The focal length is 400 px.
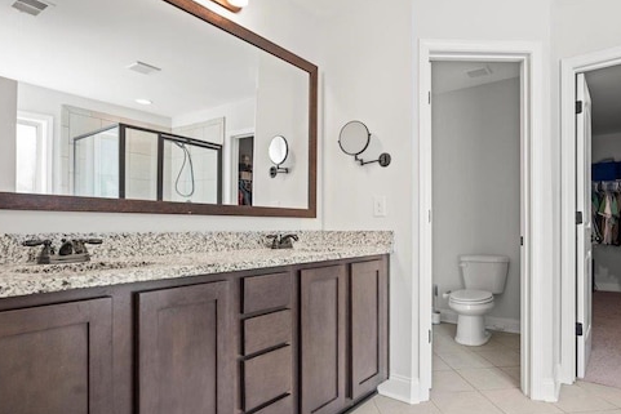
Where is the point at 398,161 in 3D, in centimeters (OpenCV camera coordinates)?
(51, -26, 229)

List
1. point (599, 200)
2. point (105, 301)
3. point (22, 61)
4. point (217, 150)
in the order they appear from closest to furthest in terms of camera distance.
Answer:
point (105, 301), point (22, 61), point (217, 150), point (599, 200)

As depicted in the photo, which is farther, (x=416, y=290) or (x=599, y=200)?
(x=599, y=200)

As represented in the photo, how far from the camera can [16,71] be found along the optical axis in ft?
4.68

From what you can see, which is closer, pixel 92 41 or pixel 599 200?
pixel 92 41

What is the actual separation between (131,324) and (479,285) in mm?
3161

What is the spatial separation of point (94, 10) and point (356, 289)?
1.62 metres

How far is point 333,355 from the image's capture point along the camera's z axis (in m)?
1.85

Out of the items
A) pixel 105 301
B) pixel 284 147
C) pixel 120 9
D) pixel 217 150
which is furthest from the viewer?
pixel 284 147

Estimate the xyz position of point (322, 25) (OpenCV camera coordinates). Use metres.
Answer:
(0.09, -1.19, 2.70)

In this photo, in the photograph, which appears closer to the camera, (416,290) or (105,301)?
(105,301)

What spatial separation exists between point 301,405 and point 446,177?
290 centimetres

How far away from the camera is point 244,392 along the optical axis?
55.8 inches

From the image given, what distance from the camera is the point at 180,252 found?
6.02 ft

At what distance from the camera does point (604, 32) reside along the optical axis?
2.31 metres

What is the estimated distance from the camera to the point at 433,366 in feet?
8.72

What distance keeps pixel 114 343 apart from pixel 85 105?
98 cm

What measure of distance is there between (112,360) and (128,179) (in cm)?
84

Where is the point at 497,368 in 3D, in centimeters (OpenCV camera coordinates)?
(128, 111, 259)

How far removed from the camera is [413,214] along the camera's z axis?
2222 mm

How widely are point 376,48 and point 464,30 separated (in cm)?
50

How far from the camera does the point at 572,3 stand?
241 cm

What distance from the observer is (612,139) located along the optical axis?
5.72 m
